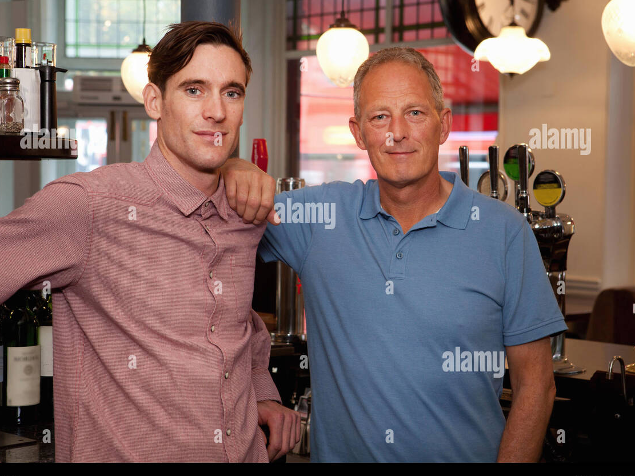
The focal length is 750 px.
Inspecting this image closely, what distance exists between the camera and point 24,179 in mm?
6948

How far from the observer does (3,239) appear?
1.17 metres

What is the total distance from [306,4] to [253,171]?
18.7 feet

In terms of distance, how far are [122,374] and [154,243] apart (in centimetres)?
23

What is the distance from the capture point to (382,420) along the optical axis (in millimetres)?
1485

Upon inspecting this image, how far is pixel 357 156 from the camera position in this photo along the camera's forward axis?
6.86 m

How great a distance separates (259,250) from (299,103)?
5.53 meters

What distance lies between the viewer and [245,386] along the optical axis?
4.55ft

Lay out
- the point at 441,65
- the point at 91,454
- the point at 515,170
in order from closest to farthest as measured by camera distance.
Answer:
the point at 91,454
the point at 515,170
the point at 441,65

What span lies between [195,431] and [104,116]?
6.23m

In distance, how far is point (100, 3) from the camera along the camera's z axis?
7.22 m

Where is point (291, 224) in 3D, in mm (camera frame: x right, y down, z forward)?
(-58, -29, 1650)

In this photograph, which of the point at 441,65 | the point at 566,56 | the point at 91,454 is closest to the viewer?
the point at 91,454

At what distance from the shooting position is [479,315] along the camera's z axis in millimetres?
1499

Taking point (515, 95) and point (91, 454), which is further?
point (515, 95)

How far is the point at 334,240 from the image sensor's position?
1609 millimetres

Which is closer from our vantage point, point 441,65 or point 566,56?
point 566,56

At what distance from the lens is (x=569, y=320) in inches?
169

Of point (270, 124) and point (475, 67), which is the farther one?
point (270, 124)

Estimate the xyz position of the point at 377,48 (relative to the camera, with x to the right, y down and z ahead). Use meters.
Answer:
(0.51, -1.63, 6.42)

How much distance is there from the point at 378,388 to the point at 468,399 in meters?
0.18

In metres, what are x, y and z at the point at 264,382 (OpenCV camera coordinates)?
(-0.11, 0.31, 1.58)

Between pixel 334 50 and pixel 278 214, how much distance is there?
288 cm
